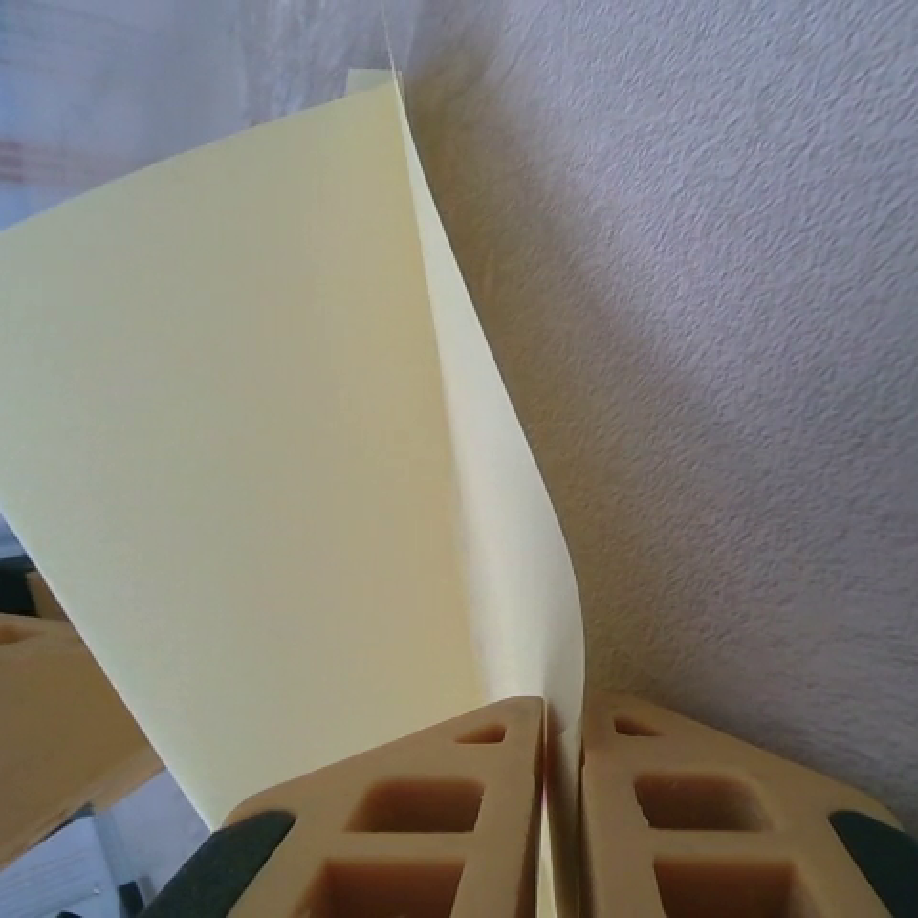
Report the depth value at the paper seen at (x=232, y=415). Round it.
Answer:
5 inches
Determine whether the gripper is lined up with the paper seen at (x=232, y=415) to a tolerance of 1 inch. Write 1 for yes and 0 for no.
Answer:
0
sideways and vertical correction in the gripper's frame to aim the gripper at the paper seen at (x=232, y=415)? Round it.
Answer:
2 inches to the left, 1 inch up
